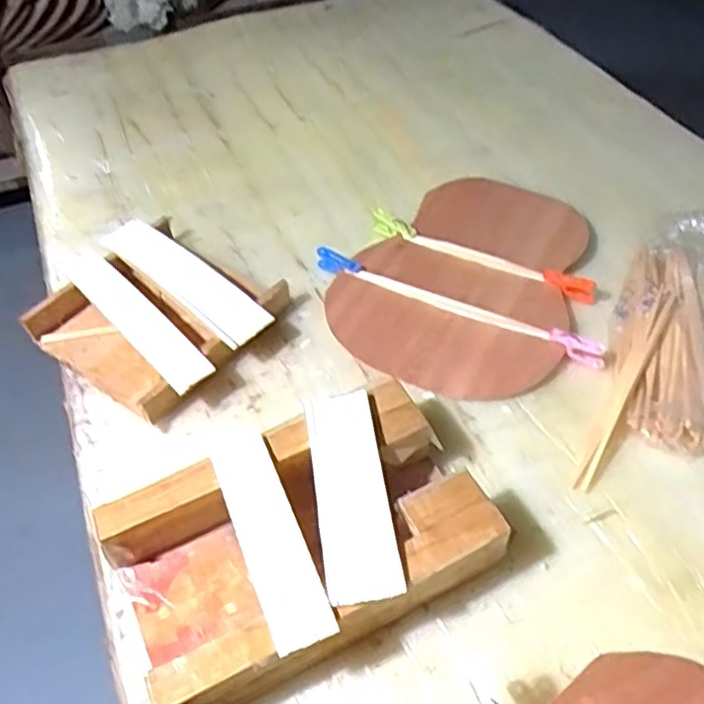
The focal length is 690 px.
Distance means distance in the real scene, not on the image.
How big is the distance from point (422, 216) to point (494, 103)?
29.6 cm

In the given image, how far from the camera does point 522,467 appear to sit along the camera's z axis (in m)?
0.61

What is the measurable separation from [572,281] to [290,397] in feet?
1.05

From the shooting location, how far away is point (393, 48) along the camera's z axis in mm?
1219

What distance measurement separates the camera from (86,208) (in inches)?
35.71

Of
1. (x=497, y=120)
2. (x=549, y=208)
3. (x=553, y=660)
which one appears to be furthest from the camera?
(x=497, y=120)

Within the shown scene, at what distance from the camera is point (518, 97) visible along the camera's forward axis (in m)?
0.99

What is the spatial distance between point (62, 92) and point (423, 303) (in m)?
0.75

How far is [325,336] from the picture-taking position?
713 millimetres

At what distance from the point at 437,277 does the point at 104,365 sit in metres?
0.37

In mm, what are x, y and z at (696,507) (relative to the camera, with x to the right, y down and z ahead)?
(286, 129, 568)

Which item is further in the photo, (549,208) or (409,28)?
(409,28)

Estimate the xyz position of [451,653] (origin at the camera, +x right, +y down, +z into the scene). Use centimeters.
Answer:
(7.3, 22.2, 50.4)

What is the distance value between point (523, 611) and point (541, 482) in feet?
0.38

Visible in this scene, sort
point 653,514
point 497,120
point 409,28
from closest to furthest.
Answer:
point 653,514 < point 497,120 < point 409,28

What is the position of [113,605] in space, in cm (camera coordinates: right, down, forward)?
(-18.9, 20.1, 54.2)

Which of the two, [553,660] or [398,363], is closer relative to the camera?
[553,660]

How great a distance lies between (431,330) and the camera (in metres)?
0.71

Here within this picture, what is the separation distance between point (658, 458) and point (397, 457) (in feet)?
0.76

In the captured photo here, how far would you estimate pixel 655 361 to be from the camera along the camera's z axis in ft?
2.09

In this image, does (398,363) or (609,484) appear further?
(398,363)

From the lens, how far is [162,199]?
35.90 inches

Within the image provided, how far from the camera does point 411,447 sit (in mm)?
569
